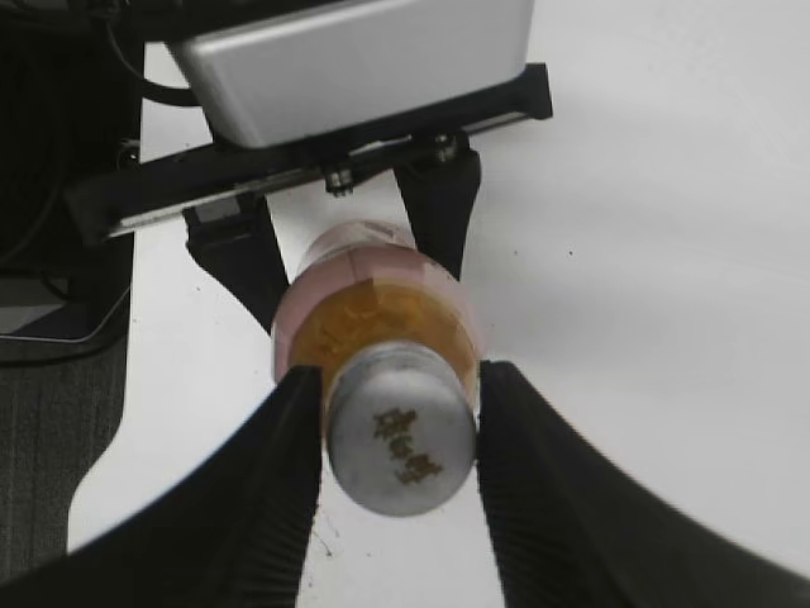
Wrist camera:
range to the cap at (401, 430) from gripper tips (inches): 0.3
